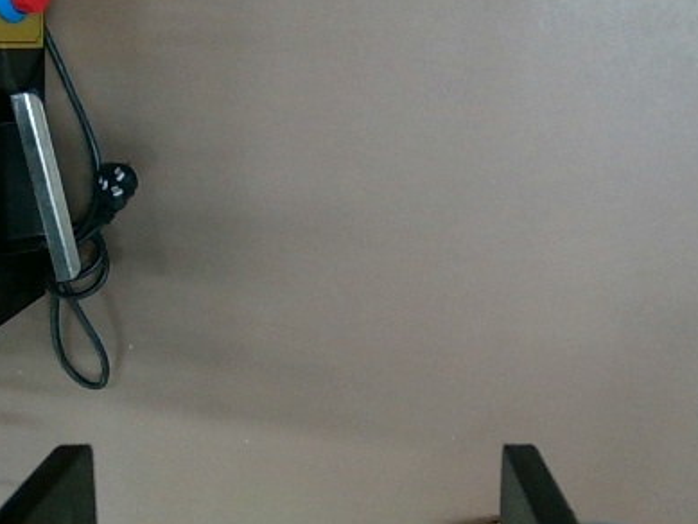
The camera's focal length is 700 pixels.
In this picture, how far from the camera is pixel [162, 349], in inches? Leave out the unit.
26.4

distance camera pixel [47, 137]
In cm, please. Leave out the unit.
52.6

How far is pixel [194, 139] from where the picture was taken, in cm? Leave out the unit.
60.6

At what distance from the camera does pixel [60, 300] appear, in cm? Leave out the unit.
66.3

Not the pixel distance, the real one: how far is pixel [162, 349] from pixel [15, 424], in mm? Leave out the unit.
180

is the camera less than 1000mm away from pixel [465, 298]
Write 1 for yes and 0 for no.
1

